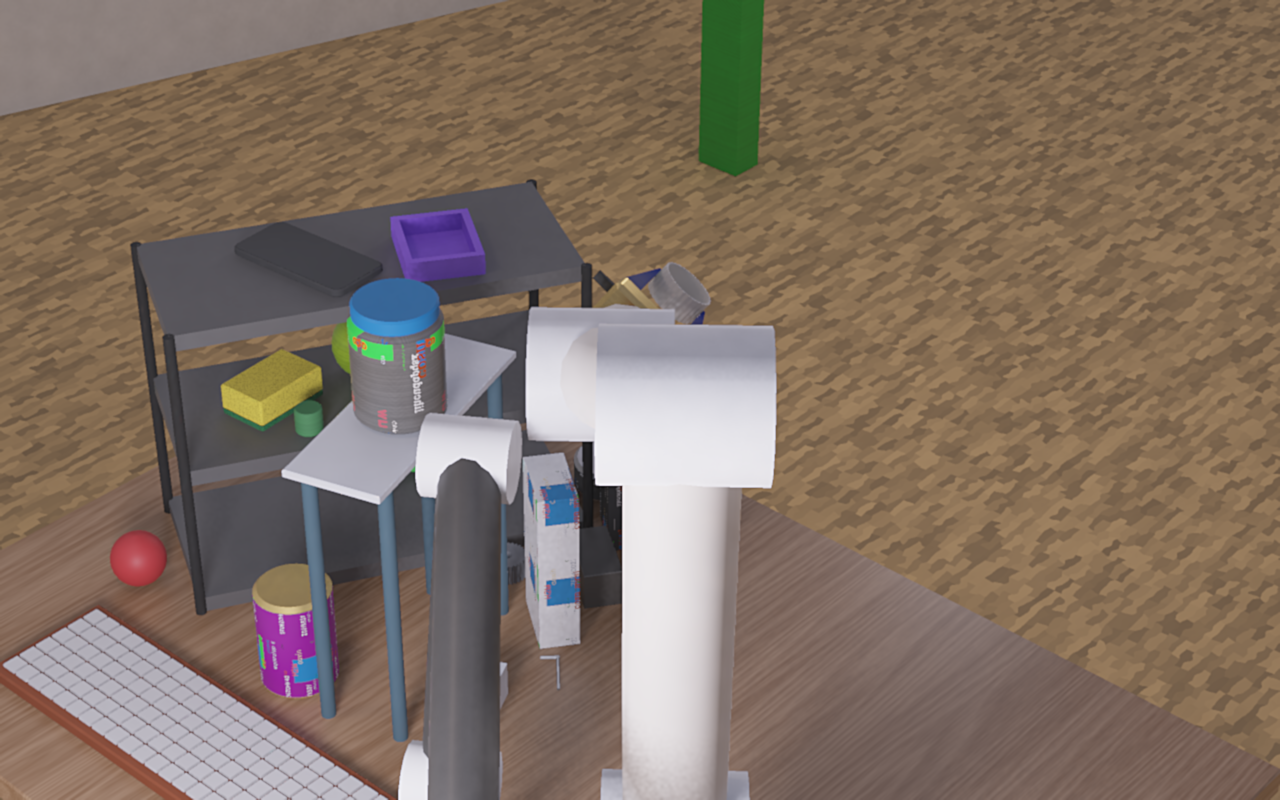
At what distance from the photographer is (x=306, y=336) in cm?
409.5

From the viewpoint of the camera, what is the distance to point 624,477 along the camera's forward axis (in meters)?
1.536

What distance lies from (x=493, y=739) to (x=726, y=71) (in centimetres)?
295.9

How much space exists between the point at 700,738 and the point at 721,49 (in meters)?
2.896

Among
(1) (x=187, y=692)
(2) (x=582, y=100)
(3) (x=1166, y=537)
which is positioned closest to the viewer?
(1) (x=187, y=692)

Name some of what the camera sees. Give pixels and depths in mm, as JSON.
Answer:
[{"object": "ball", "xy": [138, 558], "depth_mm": 2339}, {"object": "box", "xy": [551, 549], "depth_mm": 2233}]

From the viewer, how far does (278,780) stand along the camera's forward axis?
2114mm

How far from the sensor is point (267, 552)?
2.395m

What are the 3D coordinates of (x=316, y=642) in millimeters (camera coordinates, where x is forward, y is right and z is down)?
(2161, -296, 222)

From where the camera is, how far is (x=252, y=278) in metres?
2.251

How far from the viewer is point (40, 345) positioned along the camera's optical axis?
13.332 feet

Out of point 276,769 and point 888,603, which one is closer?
point 276,769

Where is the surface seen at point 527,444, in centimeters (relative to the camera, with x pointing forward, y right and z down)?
(255.9, -12.2, 4.8)

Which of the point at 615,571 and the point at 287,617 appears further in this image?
the point at 615,571

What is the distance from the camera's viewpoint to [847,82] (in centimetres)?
494.7

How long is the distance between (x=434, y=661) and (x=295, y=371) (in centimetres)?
68.3

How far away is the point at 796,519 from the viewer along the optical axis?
12.010 feet

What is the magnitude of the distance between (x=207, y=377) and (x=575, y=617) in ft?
1.485
